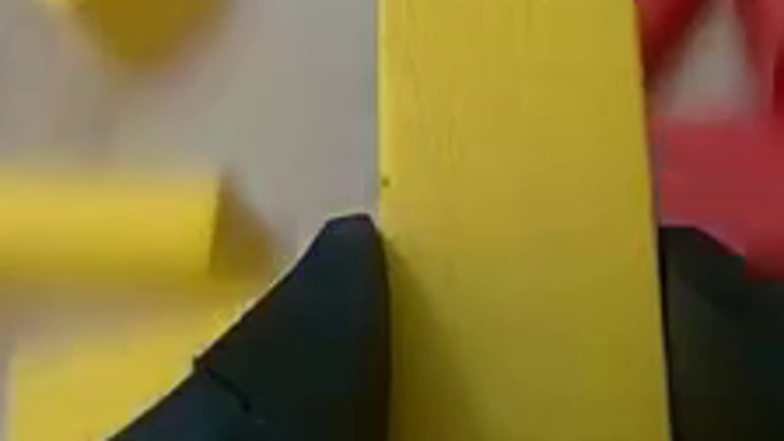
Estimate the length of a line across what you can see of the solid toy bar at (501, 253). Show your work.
Actual size ≈ 2.3 cm
Endpoints: (388, 259), (657, 247)
Size in the image = √((657 - 388)² + (259 - 247)²) = 269 px
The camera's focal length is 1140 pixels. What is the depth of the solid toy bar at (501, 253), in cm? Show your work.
Distance = focal length · actual size / size in the image = 1140 · 2.3 / 269 = 9.7 cm
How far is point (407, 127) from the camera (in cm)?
10.3
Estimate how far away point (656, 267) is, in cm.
9.4
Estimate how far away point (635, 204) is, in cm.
9.9
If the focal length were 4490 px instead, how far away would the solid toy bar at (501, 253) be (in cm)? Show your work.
Distance = focal length · actual size / size in the image = 4490 · 2.3 / 269 = 38.4 cm
